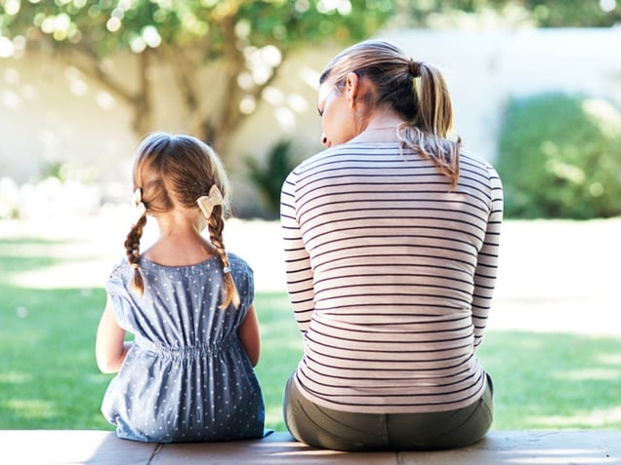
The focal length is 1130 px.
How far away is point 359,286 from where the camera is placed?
2536mm

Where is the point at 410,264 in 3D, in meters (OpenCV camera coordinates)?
(0.22, 0.07, 2.53)

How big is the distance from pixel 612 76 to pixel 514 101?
3.65ft

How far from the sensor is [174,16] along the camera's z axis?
11.9m

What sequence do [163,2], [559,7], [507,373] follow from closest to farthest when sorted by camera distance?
[507,373] < [163,2] < [559,7]

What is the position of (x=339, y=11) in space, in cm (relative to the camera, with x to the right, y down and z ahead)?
(31, -235, 1202)

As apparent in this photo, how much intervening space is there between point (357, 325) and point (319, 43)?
1065cm

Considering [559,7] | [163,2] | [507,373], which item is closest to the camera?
[507,373]

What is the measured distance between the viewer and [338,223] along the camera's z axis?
2.56m

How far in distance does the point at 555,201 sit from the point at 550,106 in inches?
42.6

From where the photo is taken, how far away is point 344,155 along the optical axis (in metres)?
2.62

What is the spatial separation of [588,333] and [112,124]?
8.17 metres

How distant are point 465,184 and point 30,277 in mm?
5817

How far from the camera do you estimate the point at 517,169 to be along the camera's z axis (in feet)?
40.6

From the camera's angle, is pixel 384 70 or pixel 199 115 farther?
pixel 199 115

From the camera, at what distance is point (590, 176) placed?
1206 centimetres

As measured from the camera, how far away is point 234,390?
2.88 metres

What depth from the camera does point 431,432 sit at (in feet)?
8.68

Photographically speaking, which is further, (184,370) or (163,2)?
(163,2)

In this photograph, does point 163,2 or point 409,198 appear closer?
point 409,198

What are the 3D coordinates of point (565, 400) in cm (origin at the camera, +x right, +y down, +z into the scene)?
(107, 71, 475)

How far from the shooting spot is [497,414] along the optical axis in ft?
14.7

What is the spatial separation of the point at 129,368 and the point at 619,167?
998 centimetres
